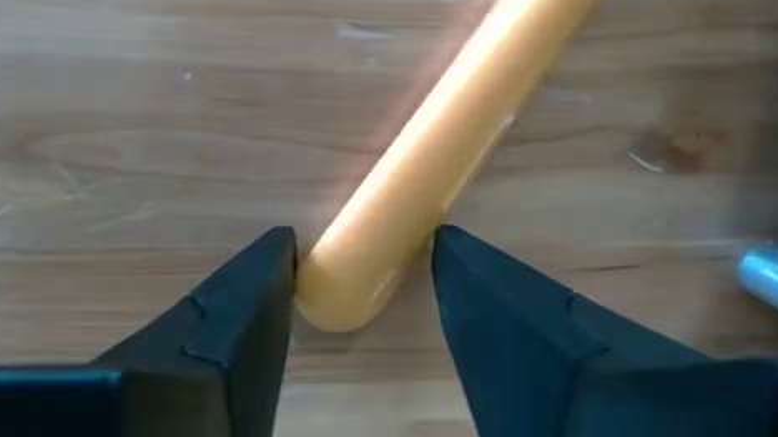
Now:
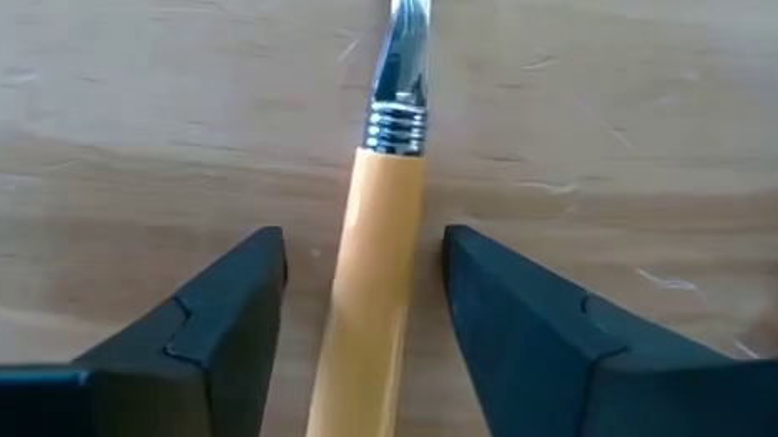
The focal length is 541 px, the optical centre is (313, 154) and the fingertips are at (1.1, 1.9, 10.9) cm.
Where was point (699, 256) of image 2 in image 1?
[593, 66]
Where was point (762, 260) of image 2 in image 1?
[654, 66]
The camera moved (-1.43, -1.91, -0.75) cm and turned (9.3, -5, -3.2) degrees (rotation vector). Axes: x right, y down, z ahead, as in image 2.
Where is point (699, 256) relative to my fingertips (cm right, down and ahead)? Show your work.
Match in image 1: (593, 66)
Lens distortion: small
With the camera's turn undone = (593, 66) rotated by (-9.3, 5, 3.2) degrees = (655, 170)
Disparity in y = 170 - 256 = -86 px
Pixels from centre = 170 - 154 = 16 px
Depth = (focal length × move down - pixels from centre × move ahead) / disparity = (541 × (-1.91) - 16 × (-0.75)) / (-86) = (-1033.31 - (-12)) / (-86) = -1021.31 / (-86) = 11.9 cm
Right of the camera = (x - centre x) × depth / focal length = (699 - 313) × 11.9 / 541 = 8.5 cm
Down from the camera = (y - centre y) × depth / focal length = (256 - 154) × 11.9 / 541 = 2.2 cm
From the fingertips = (right, down, depth) - fingertips = (8.5, 2.2, 11.9) - (1.1, 1.9, 10.9) = (7.4, 0.3, 1.0) cm
Would the fingertips close on that exact spot? no
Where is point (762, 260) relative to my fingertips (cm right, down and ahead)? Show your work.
Match in image 1: (654, 66)
Lens distortion: small
With the camera's turn undone = (654, 66) rotated by (-9.3, 5, 3.2) degrees = (722, 173)
Disparity in y = 173 - 260 = -87 px
Pixels from centre = 173 - 154 = 19 px
Depth = (focal length × move down - pixels from centre × move ahead) / disparity = (541 × (-1.91) - 19 × (-0.75)) / (-87) = (-1033.31 - (-14.25)) / (-87) = -1019.06 / (-87) = 11.7 cm
Right of the camera = (x - centre x) × depth / focal length = (762 - 313) × 11.7 / 541 = 9.7 cm
Down from the camera = (y - centre y) × depth / focal length = (260 - 154) × 11.7 / 541 = 2.3 cm
From the fingertips = (right, down, depth) - fingertips = (9.7, 2.3, 11.7) - (1.1, 1.9, 10.9) = (8.6, 0.4, 0.8) cm
Would the fingertips close on that exact spot? no
